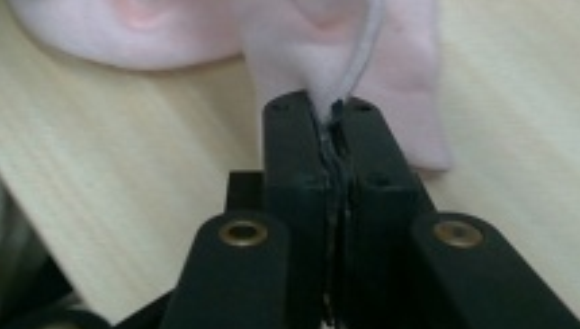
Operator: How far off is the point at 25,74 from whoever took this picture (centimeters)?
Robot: 14.7 cm
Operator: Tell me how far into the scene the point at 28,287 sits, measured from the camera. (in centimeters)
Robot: 26.4 cm
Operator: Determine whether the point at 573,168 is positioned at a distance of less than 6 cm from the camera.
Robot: No
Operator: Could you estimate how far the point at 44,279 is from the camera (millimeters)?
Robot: 266 mm
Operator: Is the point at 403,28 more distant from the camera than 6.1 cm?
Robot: Yes
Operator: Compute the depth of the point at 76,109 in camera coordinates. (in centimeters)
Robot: 14.6 cm
